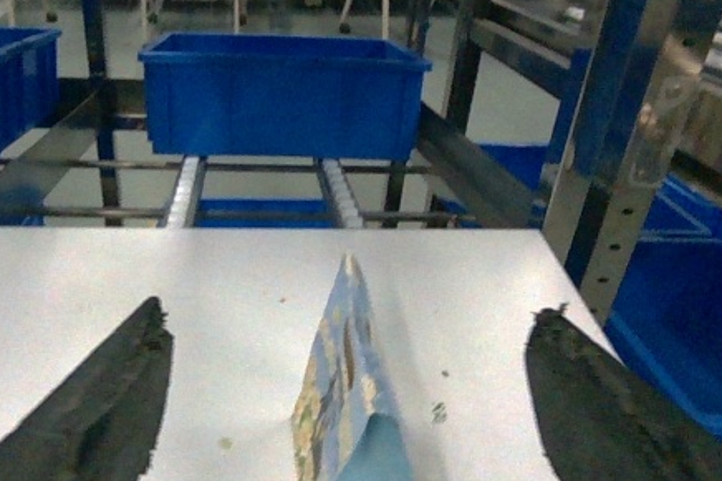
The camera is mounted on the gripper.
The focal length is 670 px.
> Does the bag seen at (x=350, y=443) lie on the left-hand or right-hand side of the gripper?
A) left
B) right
B)
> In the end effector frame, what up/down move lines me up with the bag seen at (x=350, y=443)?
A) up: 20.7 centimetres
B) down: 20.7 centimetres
B)
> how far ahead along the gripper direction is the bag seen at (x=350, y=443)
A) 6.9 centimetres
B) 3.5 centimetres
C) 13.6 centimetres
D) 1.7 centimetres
C)
